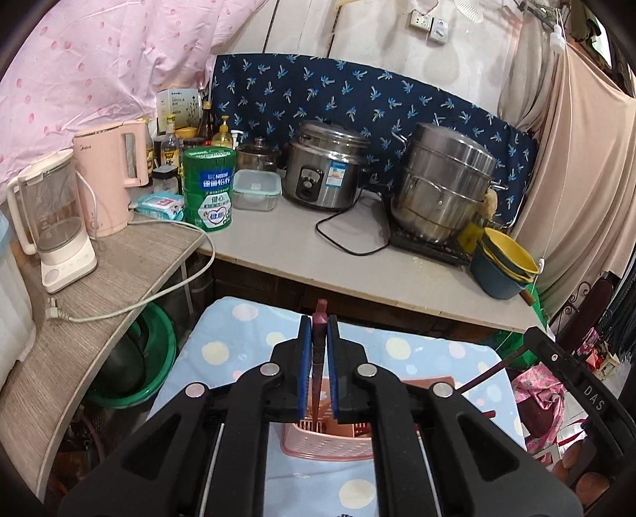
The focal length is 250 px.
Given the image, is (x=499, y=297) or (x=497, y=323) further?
(x=499, y=297)

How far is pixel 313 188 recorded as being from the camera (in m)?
0.70

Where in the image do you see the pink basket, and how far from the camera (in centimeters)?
(326, 442), 18.5 centimeters

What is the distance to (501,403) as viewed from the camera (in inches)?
13.29

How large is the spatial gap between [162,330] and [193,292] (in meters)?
0.16

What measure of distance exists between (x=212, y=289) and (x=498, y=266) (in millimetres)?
879

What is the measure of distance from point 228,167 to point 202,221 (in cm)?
14.0

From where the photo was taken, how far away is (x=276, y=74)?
75.4 cm

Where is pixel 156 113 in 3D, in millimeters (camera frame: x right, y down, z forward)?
(-597, -529, 631)

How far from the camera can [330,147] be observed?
2.124 ft

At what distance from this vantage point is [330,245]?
622 millimetres

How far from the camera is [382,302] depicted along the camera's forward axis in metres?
0.51

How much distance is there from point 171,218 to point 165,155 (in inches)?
11.86

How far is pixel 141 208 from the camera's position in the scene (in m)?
0.50

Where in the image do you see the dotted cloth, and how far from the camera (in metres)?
[247, 350], 0.377 metres

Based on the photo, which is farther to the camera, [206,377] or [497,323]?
[497,323]

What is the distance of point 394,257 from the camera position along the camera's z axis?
0.65m

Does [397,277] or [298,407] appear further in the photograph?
[397,277]

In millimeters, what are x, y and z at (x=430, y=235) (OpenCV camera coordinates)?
(323, -65, 654)
